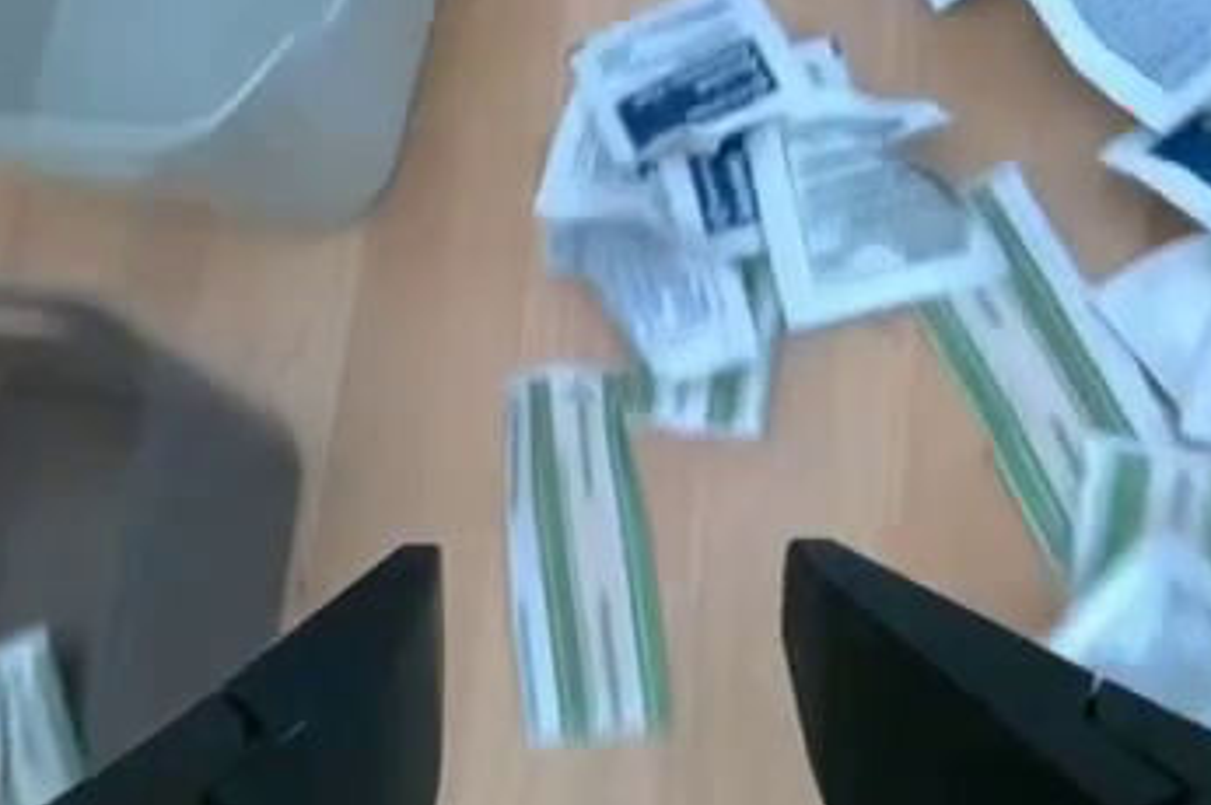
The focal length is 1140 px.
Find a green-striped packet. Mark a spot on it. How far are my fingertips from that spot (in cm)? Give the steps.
Where the fingertips would meet: at (604, 580), depth ≈ 11.0 cm
Green-striped packet: at (579, 544), depth ≈ 26.8 cm
Forward = object depth - fingertip depth = 26.8 - 11.0 = 15.8 cm
Right of the fingertips ≈ 0.9 cm
Down from the fingertips ≈ 1.9 cm
Distance = √(forward² + right² + down²) = √(15.8² + 0.9² + 1.9²) = 15.9 cm
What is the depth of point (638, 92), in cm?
27.9
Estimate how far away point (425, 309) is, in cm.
29.3
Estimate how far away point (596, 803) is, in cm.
25.7
